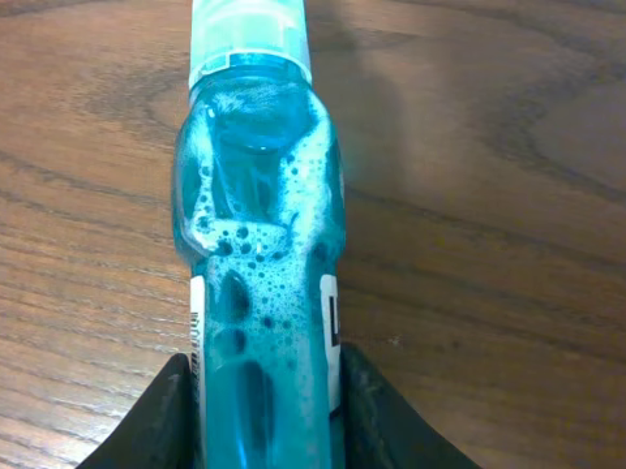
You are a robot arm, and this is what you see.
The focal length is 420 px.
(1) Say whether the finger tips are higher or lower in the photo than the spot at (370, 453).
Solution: higher
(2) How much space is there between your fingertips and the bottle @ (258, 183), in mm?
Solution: 46 mm
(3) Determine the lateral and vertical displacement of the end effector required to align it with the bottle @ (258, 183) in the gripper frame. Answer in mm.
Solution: 1 mm right, 46 mm up
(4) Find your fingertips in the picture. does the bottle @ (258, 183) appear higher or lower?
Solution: higher
